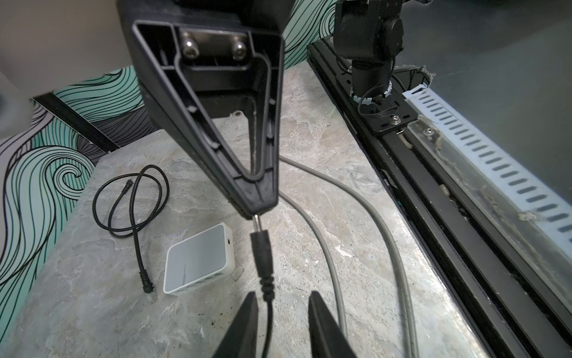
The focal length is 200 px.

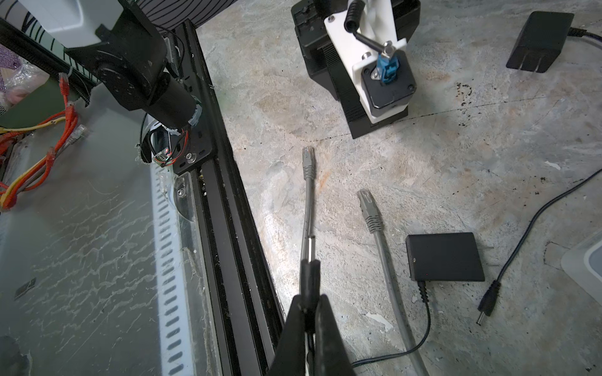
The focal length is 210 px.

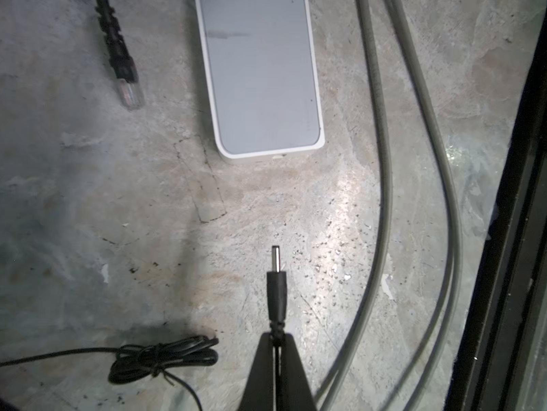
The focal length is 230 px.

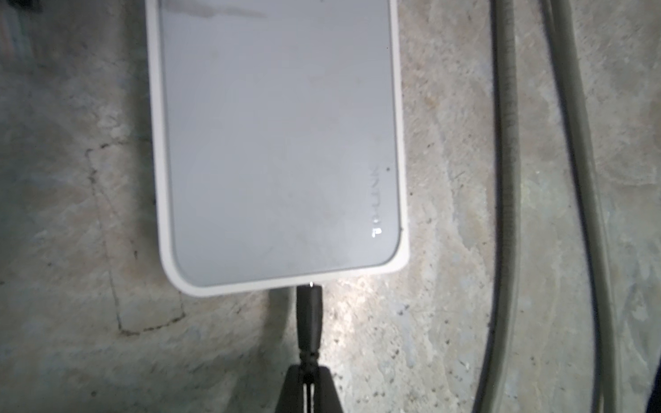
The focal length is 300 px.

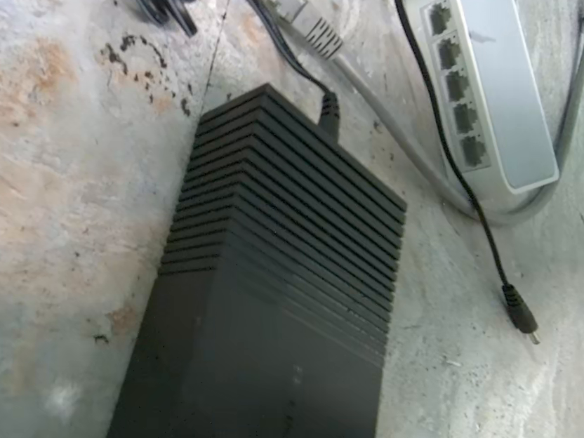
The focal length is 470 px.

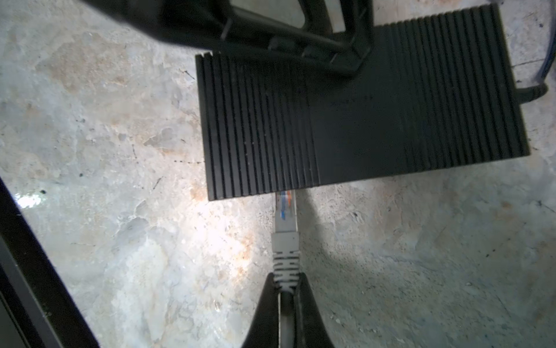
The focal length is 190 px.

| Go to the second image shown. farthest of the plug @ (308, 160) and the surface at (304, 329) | the plug @ (308, 160) |
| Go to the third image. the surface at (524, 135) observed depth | 8.2 inches |
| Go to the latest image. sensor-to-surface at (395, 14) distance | 4.6 inches |
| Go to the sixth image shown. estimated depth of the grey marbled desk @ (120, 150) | 4.8 inches |
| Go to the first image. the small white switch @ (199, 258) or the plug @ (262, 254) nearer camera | the plug |
